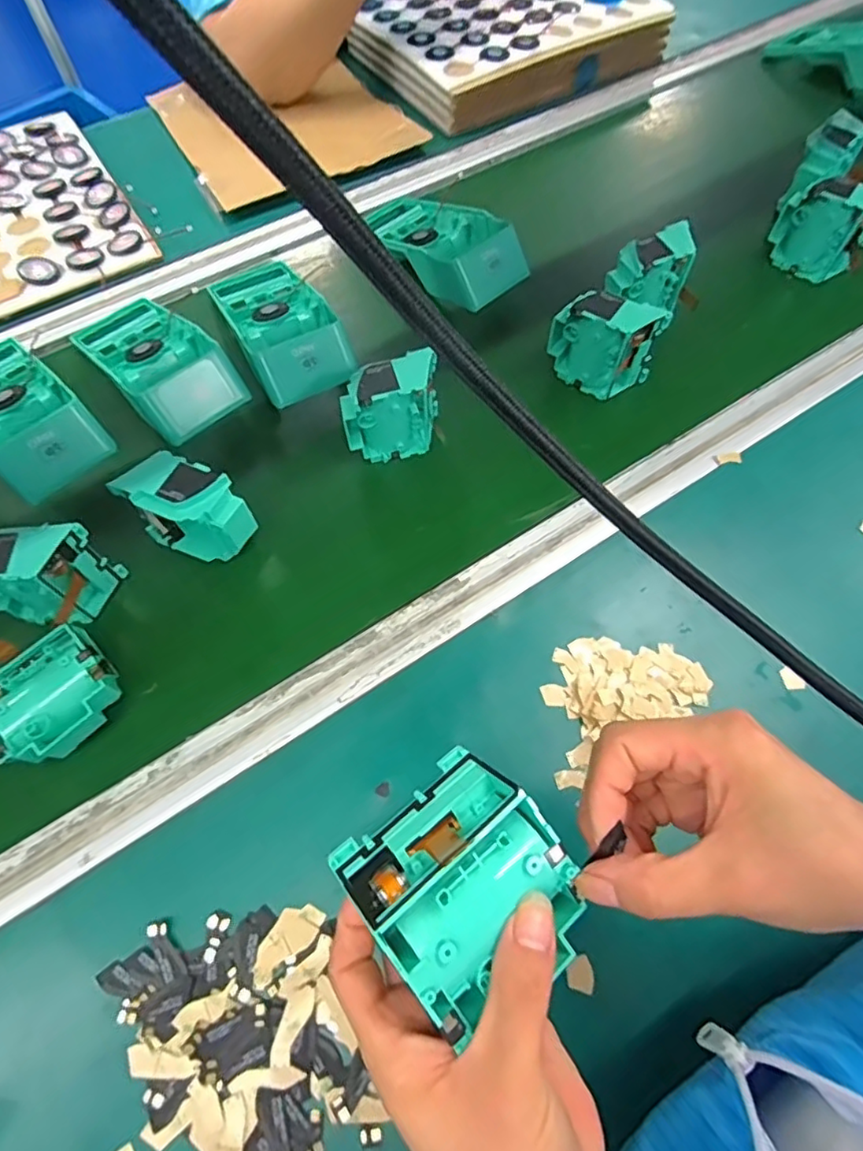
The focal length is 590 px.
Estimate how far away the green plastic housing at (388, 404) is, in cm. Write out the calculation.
Edges: (386, 360), (386, 463)
Real span: about 7.9 cm
Span in pixels = 463 - 360 = 103 px
Distance from the camera = focal length * real span / span in pixels = 590 * 7.9 / 103 = 45.3 cm
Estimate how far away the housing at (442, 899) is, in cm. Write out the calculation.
Edges: (415, 791), (556, 978)
Real span: about 8.8 cm
Span in pixels = sqrt((556 - 415)^2 + (978 - 791)^2) = 234 px
Distance from the camera = focal length * real span / span in pixels = 590 * 8.8 / 234 = 22.2 cm
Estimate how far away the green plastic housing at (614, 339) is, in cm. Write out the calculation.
Edges: (551, 324), (651, 358)
Real span: about 8.7 cm
Span in pixels = sqrt((651 - 551)^2 + (358 - 324)^2) = 106 px
Distance from the camera = focal length * real span / span in pixels = 590 * 8.7 / 106 = 48.4 cm
